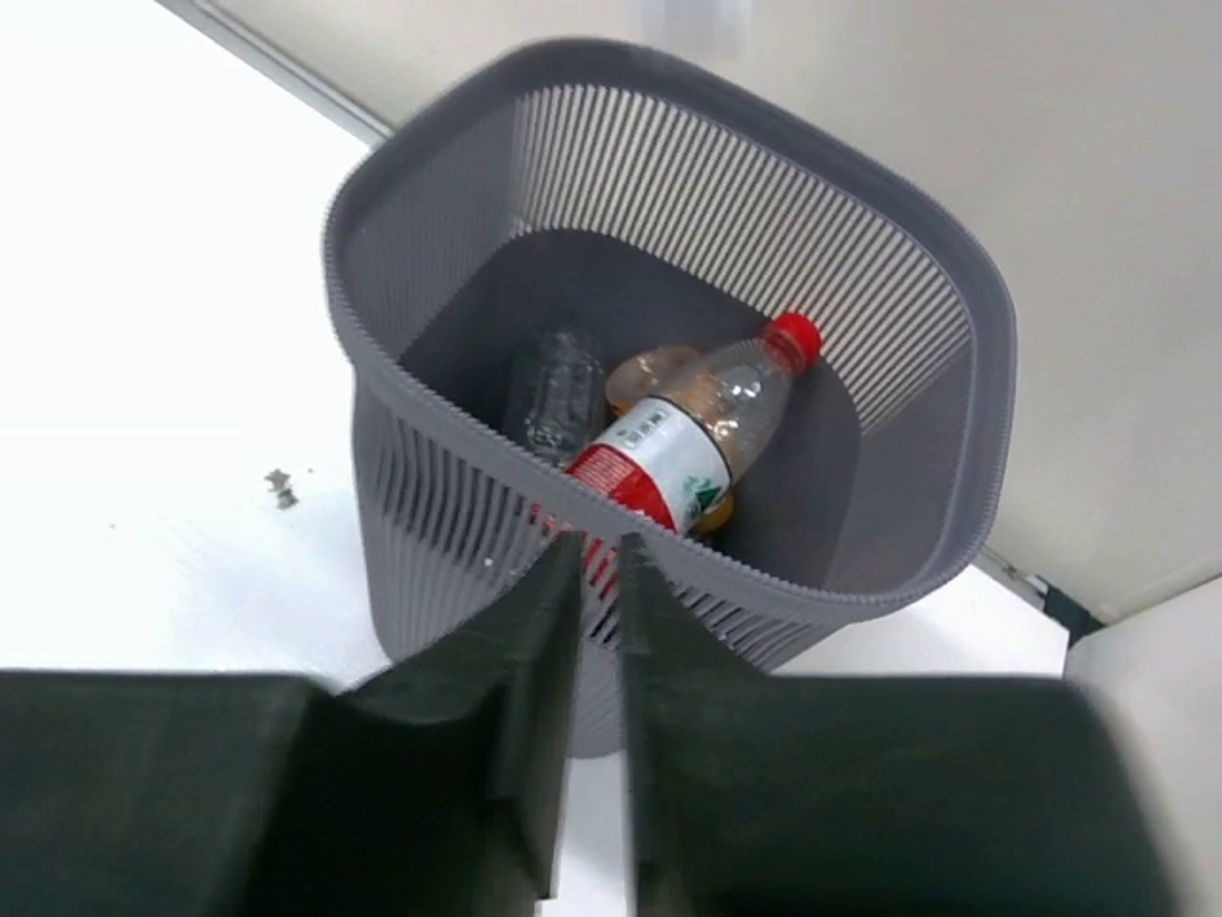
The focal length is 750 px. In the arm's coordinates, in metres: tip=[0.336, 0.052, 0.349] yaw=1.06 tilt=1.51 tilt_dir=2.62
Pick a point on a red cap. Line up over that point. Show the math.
Red cap: at (799, 335)
Where the gripper would land: (431, 836)
Offset right in the picture ~ 0.138 m
Offset up in the picture ~ 0.220 m
Picture right, in the arm's axes = (cos(yaw), sin(yaw)) = (cos(1.06), sin(1.06)) = (0.489, 0.872)
Picture up, in the arm's axes = (-sin(yaw), cos(yaw)) = (-0.872, 0.489)
Move = offset right * picture right + offset up * picture up = 0.138 * (0.489, 0.872) + 0.220 * (-0.872, 0.489) = (-0.124, 0.228) m
Target = tip + move = (0.336, 0.052) + (-0.124, 0.228) = (0.212, 0.280) m
Distance to move = sqrt((-0.124)**2 + 0.228**2) = 0.260 m
Lined up before moving (within 0.02 m)? 0.260 >= 0.02, so no
